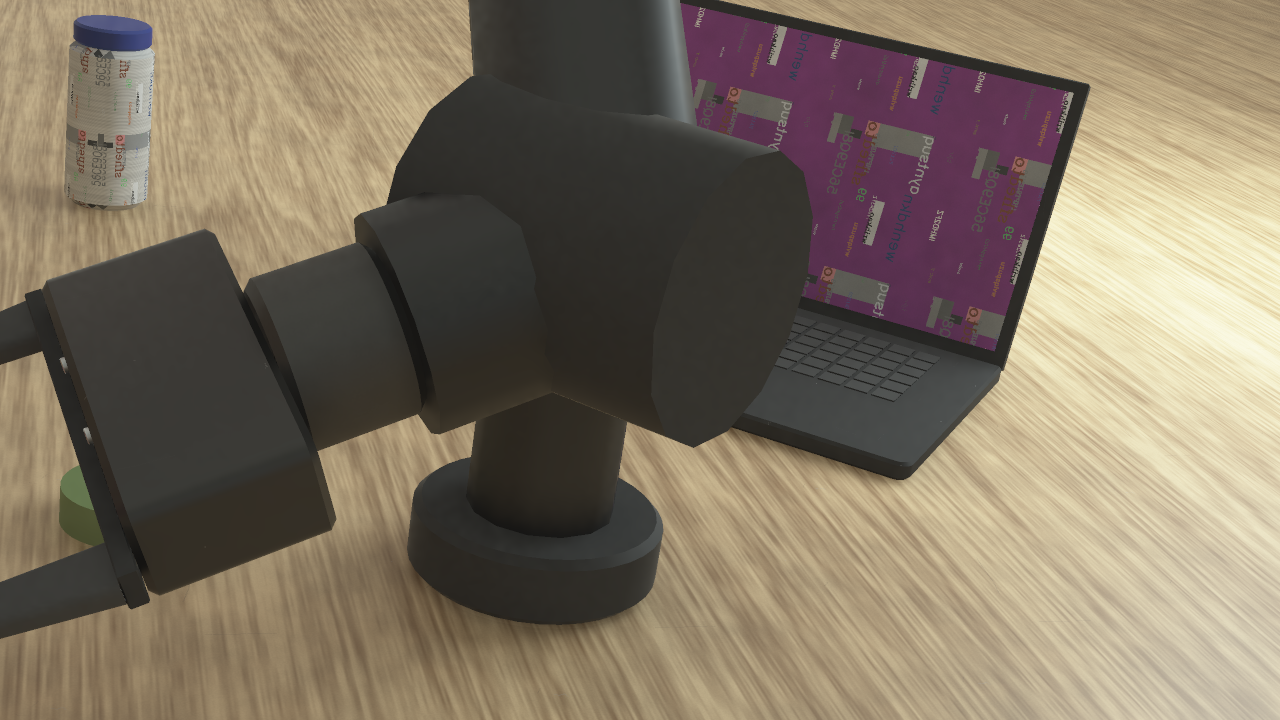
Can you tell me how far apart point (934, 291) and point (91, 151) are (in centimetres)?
62.7

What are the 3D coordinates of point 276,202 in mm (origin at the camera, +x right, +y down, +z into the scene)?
(-290, -126, 1401)

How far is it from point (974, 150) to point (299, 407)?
847 millimetres

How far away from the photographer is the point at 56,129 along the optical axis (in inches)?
59.10

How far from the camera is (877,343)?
1.26 meters

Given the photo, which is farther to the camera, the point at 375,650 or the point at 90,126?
the point at 90,126

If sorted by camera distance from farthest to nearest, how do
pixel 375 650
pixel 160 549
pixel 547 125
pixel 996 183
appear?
pixel 996 183, pixel 375 650, pixel 547 125, pixel 160 549

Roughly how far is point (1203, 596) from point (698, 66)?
0.58 meters

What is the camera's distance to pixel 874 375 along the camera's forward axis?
3.932ft

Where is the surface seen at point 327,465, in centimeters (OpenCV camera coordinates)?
(-17.2, 5.8, 96.6)

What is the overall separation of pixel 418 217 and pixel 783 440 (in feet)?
1.93

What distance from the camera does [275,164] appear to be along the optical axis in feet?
4.93

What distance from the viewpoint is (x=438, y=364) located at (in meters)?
0.52

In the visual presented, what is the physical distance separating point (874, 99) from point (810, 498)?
0.40m

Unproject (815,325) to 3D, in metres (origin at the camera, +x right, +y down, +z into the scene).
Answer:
(0.128, -0.025, 1.280)

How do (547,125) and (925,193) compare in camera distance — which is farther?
(925,193)

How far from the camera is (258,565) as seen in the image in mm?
850

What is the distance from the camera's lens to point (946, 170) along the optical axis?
1.28m

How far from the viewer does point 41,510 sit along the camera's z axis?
869mm

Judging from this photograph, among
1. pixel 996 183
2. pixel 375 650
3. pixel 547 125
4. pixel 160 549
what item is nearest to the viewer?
pixel 160 549

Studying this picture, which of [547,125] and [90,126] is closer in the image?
[547,125]

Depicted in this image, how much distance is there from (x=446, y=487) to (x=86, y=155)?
0.56 meters

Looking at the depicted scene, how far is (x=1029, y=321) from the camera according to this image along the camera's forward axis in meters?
1.41
